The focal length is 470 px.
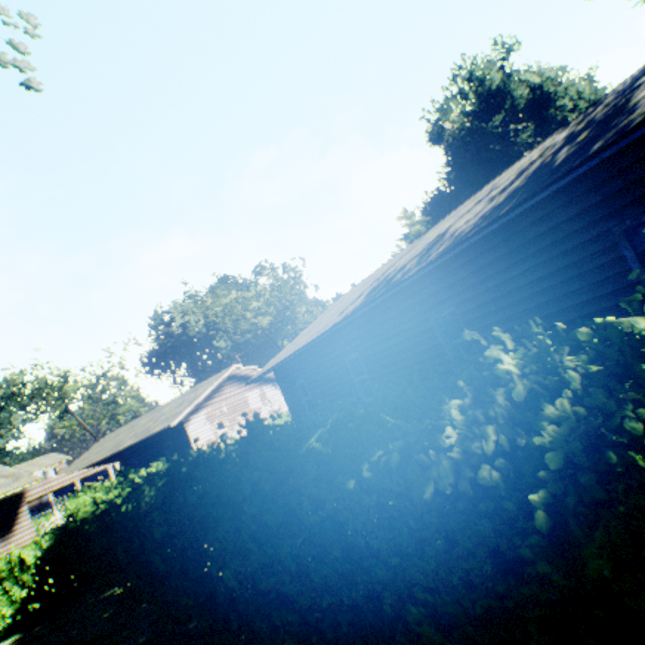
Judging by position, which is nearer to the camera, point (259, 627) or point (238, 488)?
point (238, 488)

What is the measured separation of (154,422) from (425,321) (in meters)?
27.4

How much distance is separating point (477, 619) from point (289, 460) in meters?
1.94

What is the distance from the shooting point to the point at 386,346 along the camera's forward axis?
45.3 feet

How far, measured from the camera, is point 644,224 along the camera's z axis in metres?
16.0

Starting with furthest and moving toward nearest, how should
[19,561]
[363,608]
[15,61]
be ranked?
1. [19,561]
2. [15,61]
3. [363,608]

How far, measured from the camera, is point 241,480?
15.8ft

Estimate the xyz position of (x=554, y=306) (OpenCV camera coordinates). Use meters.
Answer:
(4.31, -0.30, 8.70)

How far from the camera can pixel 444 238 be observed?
10.8 meters

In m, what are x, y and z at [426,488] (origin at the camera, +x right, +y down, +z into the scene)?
(0.51, 0.81, 2.35)

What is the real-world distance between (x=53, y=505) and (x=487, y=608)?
39.3 metres

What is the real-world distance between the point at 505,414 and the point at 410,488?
1.05 meters

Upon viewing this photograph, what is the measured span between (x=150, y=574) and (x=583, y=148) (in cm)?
1103

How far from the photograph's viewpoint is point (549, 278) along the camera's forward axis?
8583mm

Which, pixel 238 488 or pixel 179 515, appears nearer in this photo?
pixel 238 488

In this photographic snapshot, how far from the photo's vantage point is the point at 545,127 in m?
59.0

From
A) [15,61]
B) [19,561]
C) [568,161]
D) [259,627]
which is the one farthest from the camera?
[19,561]

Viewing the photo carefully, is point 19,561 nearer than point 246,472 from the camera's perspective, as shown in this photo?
No

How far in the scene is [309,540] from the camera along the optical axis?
4.67m

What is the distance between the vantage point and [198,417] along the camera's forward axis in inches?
1237

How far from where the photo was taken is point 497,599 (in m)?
3.03

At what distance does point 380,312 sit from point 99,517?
8.55 metres

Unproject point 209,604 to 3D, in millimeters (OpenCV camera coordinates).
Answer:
(-1644, 4115, 7174)
